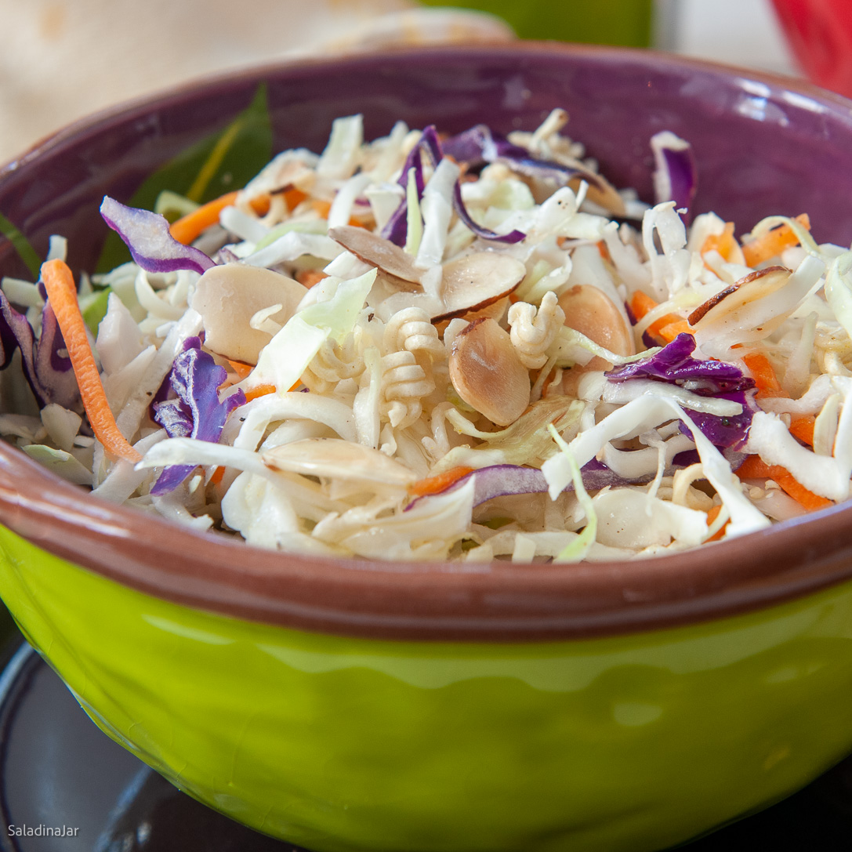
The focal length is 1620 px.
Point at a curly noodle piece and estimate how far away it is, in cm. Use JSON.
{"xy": [535, 329], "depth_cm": 25.8}
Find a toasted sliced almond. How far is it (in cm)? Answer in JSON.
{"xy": [339, 462], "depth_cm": 23.7}
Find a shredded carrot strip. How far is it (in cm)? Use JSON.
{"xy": [83, 359], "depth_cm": 26.9}
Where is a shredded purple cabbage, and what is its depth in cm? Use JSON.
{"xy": [530, 480], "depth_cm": 24.5}
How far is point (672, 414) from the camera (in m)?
0.251
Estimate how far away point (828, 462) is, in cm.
24.2
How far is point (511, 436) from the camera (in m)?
0.255
